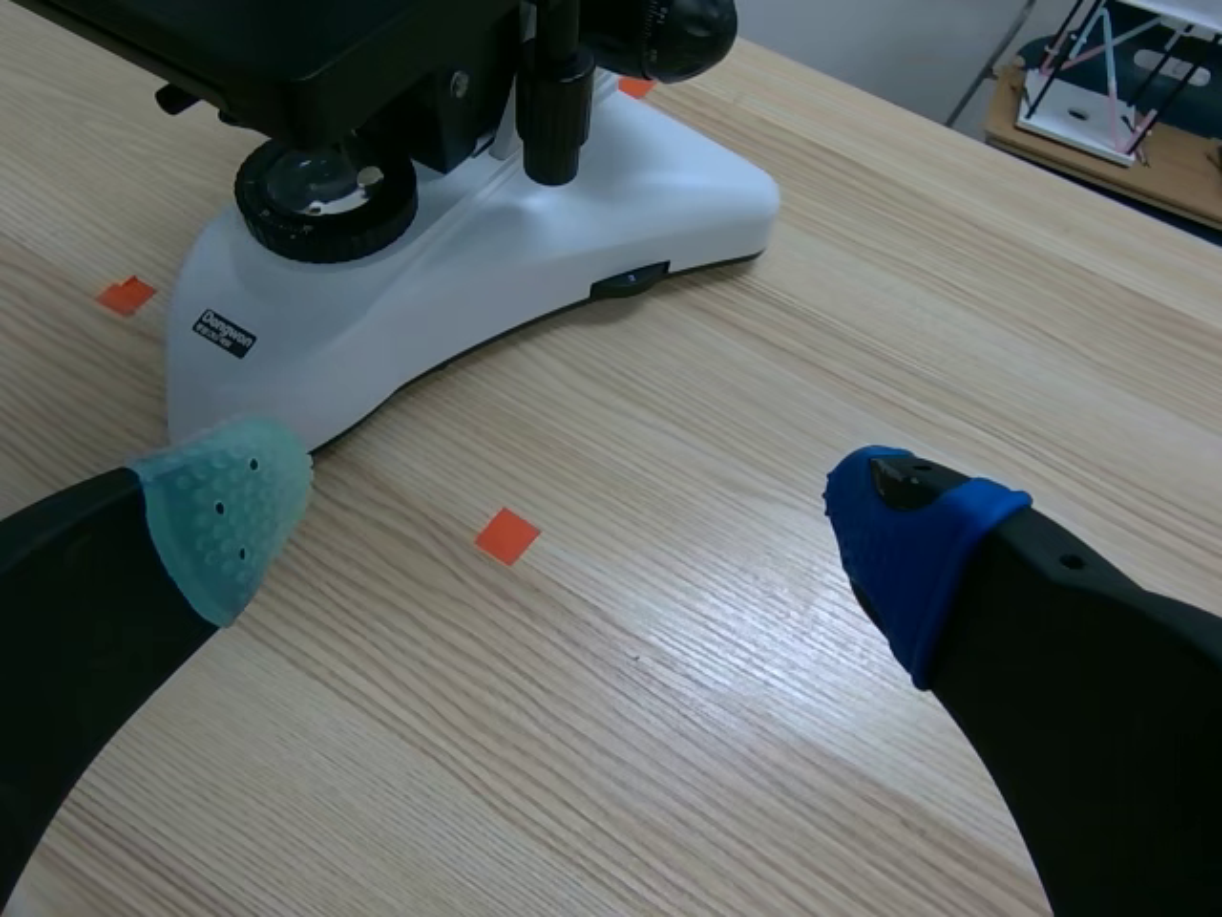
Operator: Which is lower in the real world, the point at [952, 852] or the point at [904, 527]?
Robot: point at [952, 852]
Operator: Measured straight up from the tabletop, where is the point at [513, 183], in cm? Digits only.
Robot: 6.7
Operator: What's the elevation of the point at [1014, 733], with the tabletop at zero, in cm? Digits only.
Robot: 20.2
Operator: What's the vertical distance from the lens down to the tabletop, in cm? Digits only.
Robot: 28.5
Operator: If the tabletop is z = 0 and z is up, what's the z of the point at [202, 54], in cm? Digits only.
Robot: 18.3
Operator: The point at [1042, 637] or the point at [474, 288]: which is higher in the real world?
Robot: point at [1042, 637]
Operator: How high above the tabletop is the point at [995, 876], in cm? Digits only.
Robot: 0.0
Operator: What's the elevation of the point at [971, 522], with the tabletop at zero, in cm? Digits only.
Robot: 20.9
